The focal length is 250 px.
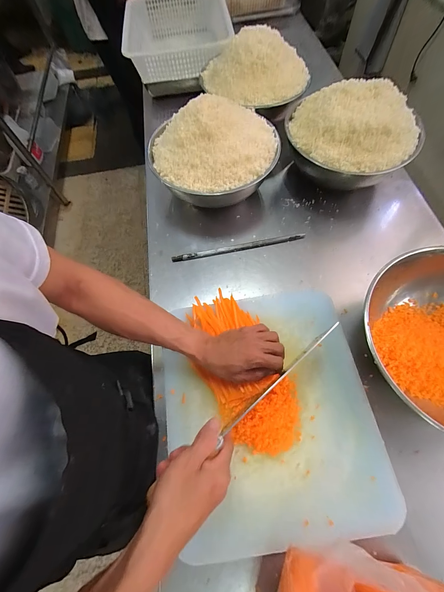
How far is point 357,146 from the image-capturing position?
0.536 meters

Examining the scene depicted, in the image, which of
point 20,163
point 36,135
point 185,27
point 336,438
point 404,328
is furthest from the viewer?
point 36,135

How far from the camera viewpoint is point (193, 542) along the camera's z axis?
1.206 feet

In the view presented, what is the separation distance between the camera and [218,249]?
1.989ft

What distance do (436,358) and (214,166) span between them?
1.827 ft

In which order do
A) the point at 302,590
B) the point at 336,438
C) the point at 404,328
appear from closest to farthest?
the point at 302,590 → the point at 336,438 → the point at 404,328

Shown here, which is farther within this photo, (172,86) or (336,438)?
(172,86)

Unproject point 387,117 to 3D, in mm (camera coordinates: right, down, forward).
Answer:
(347, -374, 530)

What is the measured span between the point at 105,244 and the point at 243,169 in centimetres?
155.8

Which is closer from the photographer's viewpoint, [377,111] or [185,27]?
[377,111]

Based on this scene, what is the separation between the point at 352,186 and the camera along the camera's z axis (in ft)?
1.944

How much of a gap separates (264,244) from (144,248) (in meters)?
1.405

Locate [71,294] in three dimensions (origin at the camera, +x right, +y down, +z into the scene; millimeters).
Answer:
(-213, -3, 356)

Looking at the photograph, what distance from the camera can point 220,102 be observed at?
0.543 metres

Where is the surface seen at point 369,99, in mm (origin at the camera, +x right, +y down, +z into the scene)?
(316, -421, 542)

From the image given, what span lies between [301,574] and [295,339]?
31.1 centimetres

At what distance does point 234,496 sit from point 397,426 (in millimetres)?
300

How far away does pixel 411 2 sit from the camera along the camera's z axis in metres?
1.175

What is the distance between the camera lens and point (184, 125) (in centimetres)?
55.3

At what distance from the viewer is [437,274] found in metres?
0.423

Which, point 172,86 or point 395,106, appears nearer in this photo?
point 395,106

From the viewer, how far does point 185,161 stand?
54.8 centimetres

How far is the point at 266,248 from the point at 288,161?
14.10 inches
